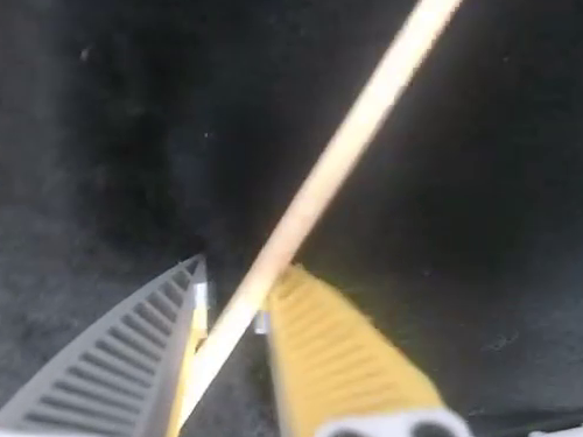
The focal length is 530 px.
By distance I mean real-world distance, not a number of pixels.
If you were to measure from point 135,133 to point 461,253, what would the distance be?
3.26 inches

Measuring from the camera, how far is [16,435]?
0.239ft

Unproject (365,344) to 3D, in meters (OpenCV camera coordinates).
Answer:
(0.014, 0.023, 0.100)

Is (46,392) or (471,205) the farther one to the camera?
(471,205)

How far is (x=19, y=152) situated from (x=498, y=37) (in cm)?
10.6

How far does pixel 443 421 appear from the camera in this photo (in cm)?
8.0

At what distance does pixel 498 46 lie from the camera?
11.0 centimetres

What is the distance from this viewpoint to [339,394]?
0.294 feet

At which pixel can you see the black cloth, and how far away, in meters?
(62, 93), 0.111 meters

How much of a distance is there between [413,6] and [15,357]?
133mm

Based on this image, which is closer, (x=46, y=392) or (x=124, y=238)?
(x=46, y=392)

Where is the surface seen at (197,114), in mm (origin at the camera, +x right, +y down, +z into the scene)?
(-21, -23, 114)

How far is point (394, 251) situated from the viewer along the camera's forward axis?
13.3 centimetres

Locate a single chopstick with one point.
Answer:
[358, 122]

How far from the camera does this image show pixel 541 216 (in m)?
0.129

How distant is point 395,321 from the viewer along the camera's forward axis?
0.142m

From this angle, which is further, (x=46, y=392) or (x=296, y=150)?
(x=296, y=150)

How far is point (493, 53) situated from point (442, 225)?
0.041m

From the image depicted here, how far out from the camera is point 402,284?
0.450 feet
